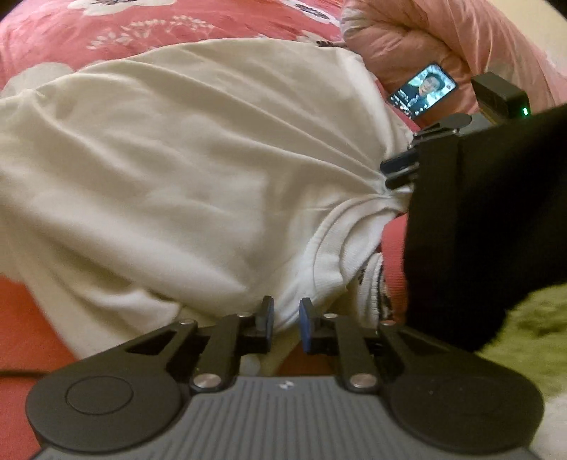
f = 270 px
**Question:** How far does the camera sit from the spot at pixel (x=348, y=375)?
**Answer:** 6.1 centimetres

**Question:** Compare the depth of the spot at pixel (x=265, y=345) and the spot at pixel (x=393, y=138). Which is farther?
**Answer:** The spot at pixel (x=393, y=138)

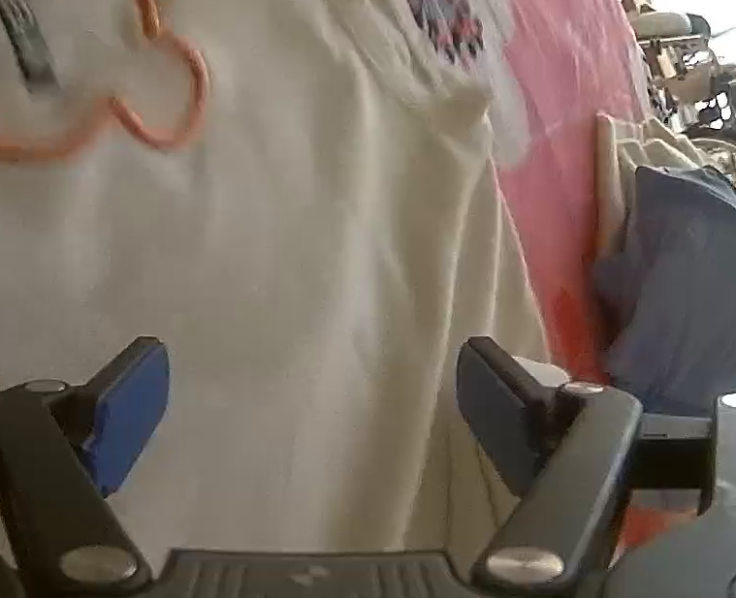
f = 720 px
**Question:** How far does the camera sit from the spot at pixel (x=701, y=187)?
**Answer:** 47.2 centimetres

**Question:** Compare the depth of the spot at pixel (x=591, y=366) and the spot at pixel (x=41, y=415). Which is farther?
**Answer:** The spot at pixel (x=591, y=366)

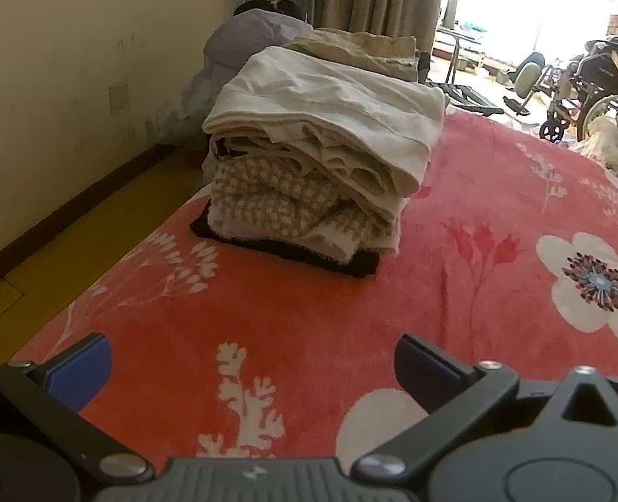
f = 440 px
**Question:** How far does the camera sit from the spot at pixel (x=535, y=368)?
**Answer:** 40.8 centimetres

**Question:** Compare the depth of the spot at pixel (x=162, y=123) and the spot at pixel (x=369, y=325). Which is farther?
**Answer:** The spot at pixel (x=162, y=123)

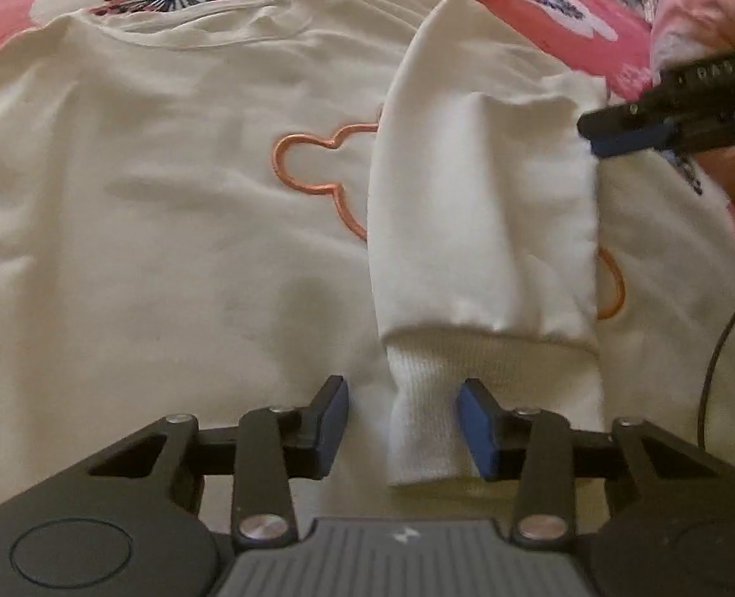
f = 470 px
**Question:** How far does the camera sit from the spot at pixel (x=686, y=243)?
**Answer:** 29.0 centimetres

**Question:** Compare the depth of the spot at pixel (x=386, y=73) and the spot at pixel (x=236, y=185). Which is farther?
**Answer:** The spot at pixel (x=386, y=73)

